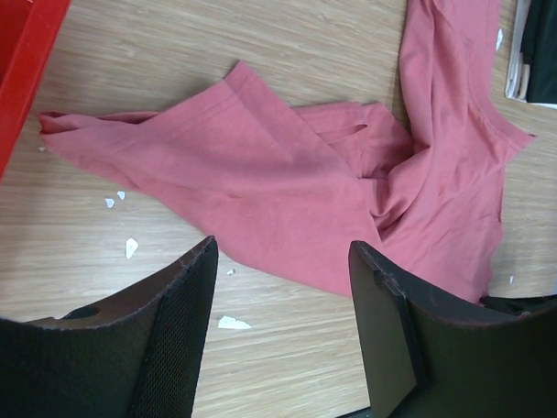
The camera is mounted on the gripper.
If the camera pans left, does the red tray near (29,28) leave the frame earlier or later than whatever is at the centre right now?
Later.
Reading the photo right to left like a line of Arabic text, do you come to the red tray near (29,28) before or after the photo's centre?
After.
